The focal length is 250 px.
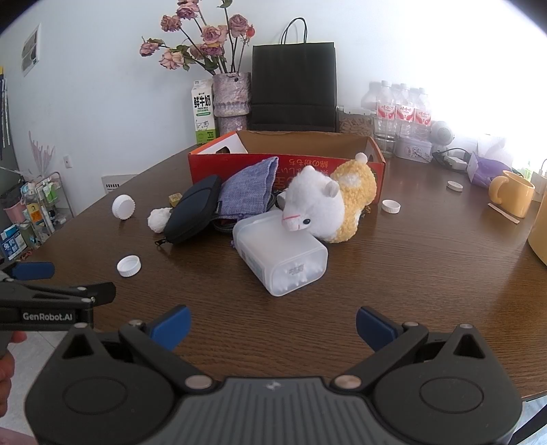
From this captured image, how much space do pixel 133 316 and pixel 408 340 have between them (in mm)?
246

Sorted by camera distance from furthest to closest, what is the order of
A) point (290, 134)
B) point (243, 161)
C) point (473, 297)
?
1. point (290, 134)
2. point (243, 161)
3. point (473, 297)

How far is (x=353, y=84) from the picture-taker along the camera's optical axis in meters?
0.67

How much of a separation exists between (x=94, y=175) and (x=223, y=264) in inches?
57.86

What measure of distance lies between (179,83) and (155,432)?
3.560ft

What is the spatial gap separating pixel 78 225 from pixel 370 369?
534 mm

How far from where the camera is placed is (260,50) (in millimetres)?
599

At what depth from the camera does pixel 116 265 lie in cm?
29.1

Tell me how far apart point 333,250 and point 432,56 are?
770mm

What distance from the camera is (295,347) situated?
0.20 m

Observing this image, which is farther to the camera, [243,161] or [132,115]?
[132,115]

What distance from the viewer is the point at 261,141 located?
59.2 centimetres

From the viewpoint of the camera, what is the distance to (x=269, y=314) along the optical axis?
0.23 m

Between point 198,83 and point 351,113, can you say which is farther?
point 198,83

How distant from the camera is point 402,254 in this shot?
28.8 cm

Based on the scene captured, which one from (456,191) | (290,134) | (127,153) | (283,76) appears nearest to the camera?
(456,191)

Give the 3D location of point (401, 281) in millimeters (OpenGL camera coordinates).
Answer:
(138, -38, -252)

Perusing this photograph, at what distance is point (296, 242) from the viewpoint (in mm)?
245

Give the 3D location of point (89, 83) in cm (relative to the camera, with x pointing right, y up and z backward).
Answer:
(-97.9, 86.3, -86.2)

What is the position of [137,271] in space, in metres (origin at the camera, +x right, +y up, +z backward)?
(-0.167, -0.031, -0.279)

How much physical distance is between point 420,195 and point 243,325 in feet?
1.33

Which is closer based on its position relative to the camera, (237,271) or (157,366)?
(157,366)

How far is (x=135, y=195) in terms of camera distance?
1.558 feet
